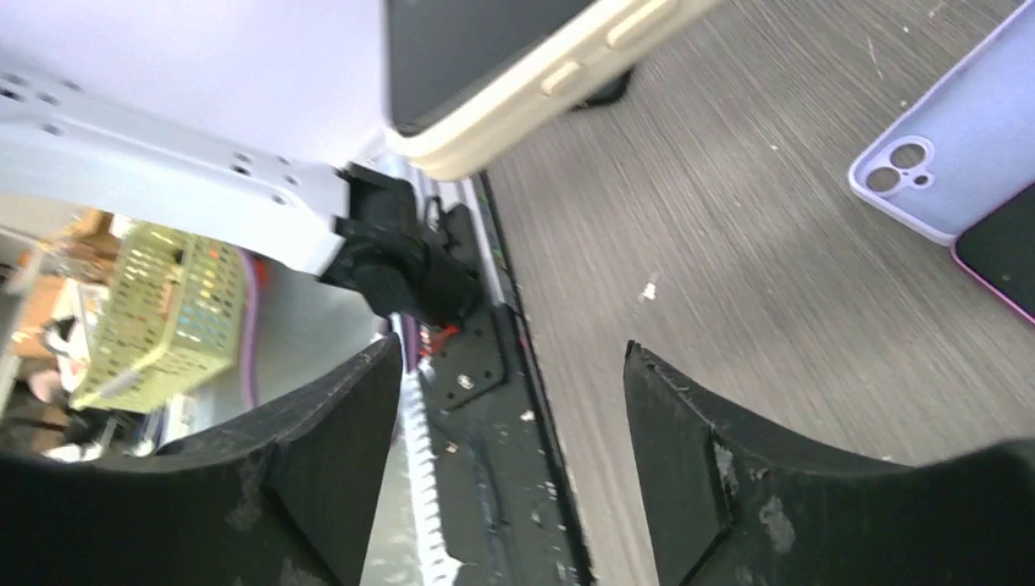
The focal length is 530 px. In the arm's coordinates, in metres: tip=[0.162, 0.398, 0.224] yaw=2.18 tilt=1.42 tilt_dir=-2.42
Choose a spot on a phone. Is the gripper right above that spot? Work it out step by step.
Phone: pixel (994, 249)
Where the gripper would land: (723, 470)
Offset right in the image ≈ 0.149 m
Offset up in the image ≈ 0.084 m
Image right, in the arm's axes = (cos(yaw), sin(yaw)) = (cos(2.18), sin(2.18)) = (-0.572, 0.820)
Image up, in the arm's axes = (-sin(yaw), cos(yaw)) = (-0.820, -0.572)
Move = offset right × image right + offset up × image up = 0.149 × (-0.572, 0.820) + 0.084 × (-0.820, -0.572) = (-0.154, 0.074) m
Goal = tip + move = (0.162, 0.398) + (-0.154, 0.074) = (0.008, 0.472) m
Length of the move = √((-0.154)² + 0.074²) = 0.171 m
Lined up (within 0.02 m)? 0.171 ≥ 0.02, so no
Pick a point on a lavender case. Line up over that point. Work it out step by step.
Lavender case: pixel (946, 164)
Where the gripper would land: (723, 470)
Offset right in the image ≈ 0.149 m
Offset up in the image ≈ 0.146 m
Image right, in the arm's axes = (cos(yaw), sin(yaw)) = (cos(2.18), sin(2.18)) = (-0.572, 0.820)
Image up, in the arm's axes = (-sin(yaw), cos(yaw)) = (-0.820, -0.572)
Move = offset right × image right + offset up × image up = 0.149 × (-0.572, 0.820) + 0.146 × (-0.820, -0.572) = (-0.205, 0.039) m
Goal = tip + move = (0.162, 0.398) + (-0.205, 0.039) = (-0.043, 0.437) m
Length of the move = √((-0.205)² + 0.039²) = 0.209 m
Already lined up (within 0.02 m)? 0.209 ≥ 0.02, so no
